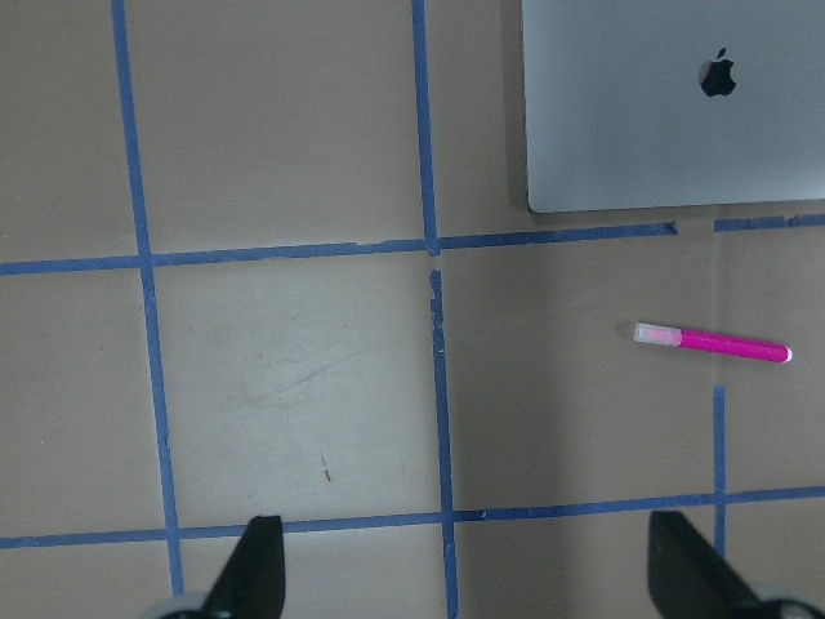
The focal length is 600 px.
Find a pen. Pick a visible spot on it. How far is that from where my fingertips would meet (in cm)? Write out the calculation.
Where the fingertips would meet: at (462, 525), depth ≈ 16.0 cm
Pen: at (712, 341), depth ≈ 49.7 cm
Forward = object depth - fingertip depth = 49.7 - 16.0 = 33.7 cm
Right of the fingertips ≈ 23.3 cm
Down from the fingertips ≈ -3.1 cm
Total distance = √(forward² + right² + down²) = √(33.7² + 23.3² + (-3.1)²) = 41.1 cm
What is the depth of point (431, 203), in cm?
49.2
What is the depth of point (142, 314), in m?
0.499
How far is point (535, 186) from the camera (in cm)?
48.4
